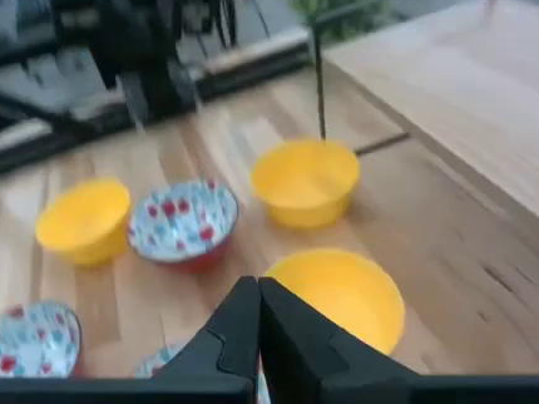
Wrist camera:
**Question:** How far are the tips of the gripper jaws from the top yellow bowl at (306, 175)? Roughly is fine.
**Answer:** 40 cm

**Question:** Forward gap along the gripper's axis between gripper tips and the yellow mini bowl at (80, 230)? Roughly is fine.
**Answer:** 38 cm

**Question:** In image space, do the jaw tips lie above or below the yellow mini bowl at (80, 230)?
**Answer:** below

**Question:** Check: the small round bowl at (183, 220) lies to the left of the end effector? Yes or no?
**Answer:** yes

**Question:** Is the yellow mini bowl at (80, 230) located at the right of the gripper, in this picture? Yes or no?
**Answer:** no

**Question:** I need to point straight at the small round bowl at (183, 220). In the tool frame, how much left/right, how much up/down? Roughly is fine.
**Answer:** left by 5 cm / down by 11 cm

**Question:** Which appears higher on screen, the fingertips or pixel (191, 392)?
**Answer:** the fingertips

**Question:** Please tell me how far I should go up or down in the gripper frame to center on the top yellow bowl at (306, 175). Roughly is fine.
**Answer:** down by 6 cm

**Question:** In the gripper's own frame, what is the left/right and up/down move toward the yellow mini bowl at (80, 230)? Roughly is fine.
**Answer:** left by 18 cm / down by 14 cm

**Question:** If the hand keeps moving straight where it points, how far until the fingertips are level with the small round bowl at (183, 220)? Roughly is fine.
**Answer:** 35 cm

